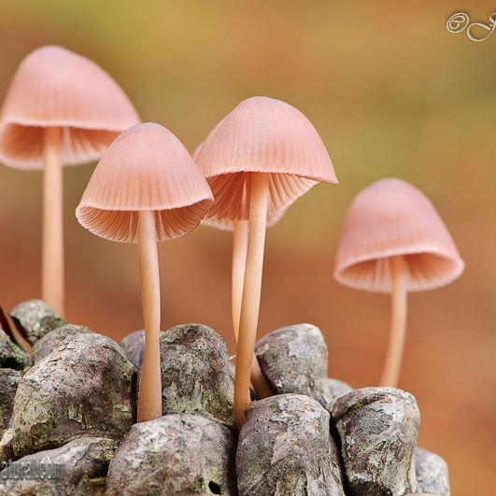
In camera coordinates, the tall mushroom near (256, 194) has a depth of 0.100 m.
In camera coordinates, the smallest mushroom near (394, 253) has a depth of 0.122 m.
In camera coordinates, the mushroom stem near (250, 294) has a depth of 0.099 m.
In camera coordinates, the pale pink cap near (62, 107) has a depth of 0.123 m.
